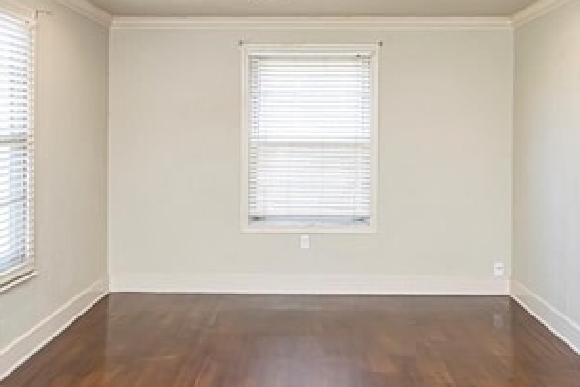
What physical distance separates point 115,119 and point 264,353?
2745 mm

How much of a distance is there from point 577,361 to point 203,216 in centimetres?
329

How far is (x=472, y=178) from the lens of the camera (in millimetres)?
6025

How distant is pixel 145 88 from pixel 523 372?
3.91m

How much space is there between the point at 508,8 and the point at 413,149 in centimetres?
148

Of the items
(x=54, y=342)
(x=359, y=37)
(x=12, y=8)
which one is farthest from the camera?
(x=359, y=37)

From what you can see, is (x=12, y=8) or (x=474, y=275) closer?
(x=12, y=8)

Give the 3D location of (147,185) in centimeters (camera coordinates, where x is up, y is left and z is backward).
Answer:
(8, 133, -605)

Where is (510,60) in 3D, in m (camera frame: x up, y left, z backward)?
(1.23, -2.02, -5.91)

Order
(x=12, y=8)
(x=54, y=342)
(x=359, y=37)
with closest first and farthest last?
(x=12, y=8), (x=54, y=342), (x=359, y=37)

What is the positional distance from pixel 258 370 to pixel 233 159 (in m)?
2.39

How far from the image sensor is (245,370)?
13.6 feet

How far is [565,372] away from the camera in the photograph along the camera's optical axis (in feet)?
13.7

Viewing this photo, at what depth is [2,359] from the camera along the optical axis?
13.1 feet

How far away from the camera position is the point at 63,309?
16.4 ft

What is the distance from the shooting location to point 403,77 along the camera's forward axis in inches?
234

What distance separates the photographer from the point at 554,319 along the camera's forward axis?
16.5ft

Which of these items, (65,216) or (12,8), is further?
(65,216)

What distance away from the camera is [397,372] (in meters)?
4.16

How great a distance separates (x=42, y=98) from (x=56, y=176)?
610 millimetres

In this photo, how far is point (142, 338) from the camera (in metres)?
4.78

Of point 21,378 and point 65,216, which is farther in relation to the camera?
point 65,216

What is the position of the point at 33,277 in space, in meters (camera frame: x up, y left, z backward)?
(-0.55, 1.72, -4.39)
